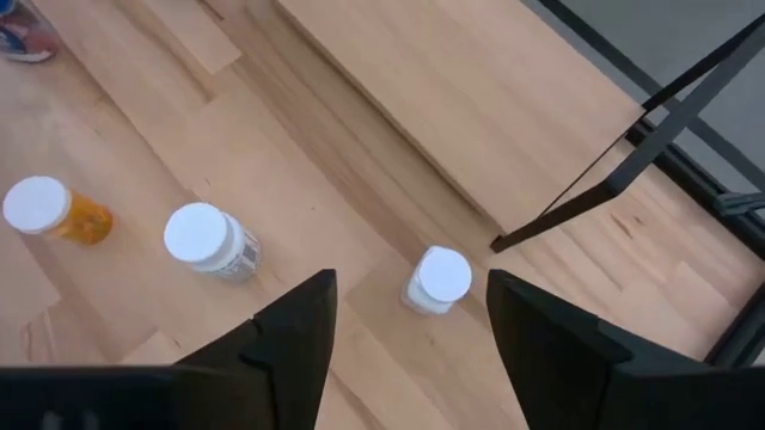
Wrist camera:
From the white cap at x=38, y=198, the jaws are off to the right as seen in the photo.
The horizontal direction the white cap at x=38, y=198 must move in the image to reach the small white-capped bottle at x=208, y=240 is right.
